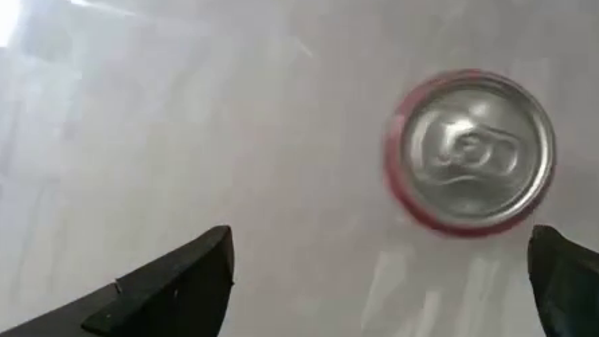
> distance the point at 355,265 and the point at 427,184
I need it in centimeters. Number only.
7.0
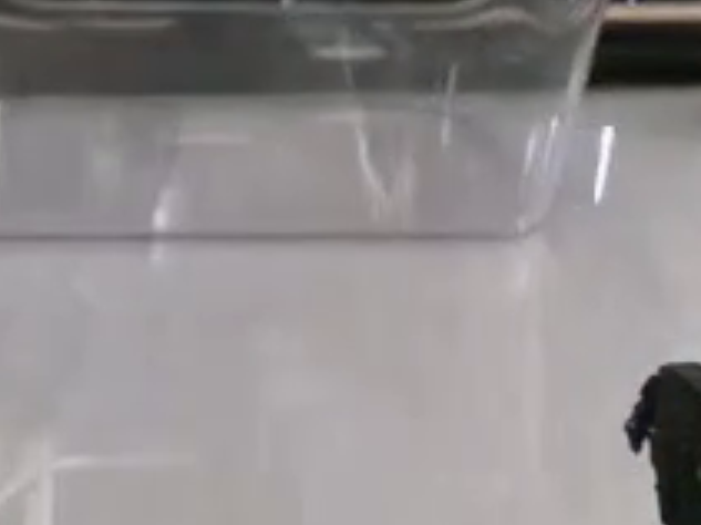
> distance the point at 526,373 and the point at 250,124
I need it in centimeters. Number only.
11.6
